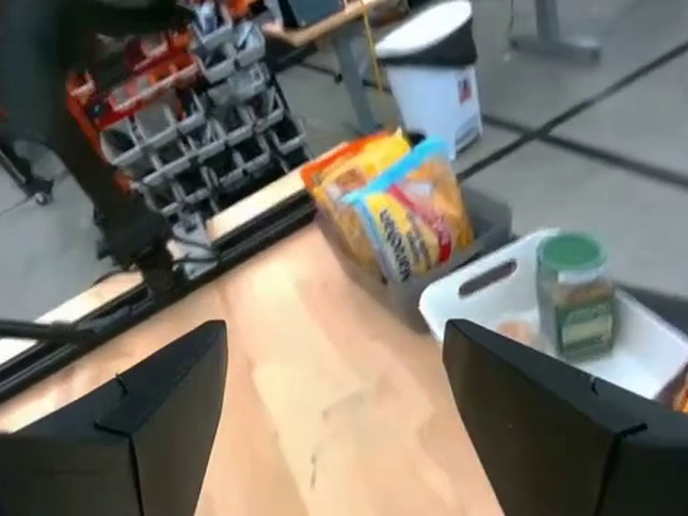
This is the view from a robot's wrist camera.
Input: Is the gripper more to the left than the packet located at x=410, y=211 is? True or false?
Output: true
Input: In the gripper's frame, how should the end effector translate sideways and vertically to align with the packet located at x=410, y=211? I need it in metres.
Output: right by 0.111 m, down by 0.066 m
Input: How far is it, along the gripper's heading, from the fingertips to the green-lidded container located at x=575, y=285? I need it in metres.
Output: 0.206 m
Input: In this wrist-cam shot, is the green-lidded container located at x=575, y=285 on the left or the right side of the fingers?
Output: right
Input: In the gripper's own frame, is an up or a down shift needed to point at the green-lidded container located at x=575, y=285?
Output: down
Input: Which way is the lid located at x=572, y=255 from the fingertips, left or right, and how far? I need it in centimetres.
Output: right by 19.1 cm
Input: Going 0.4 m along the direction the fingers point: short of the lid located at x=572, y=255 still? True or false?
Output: false
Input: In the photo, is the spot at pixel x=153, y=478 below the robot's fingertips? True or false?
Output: true
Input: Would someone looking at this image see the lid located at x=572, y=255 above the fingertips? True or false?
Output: true
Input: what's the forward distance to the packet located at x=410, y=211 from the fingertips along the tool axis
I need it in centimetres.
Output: 36.1 cm
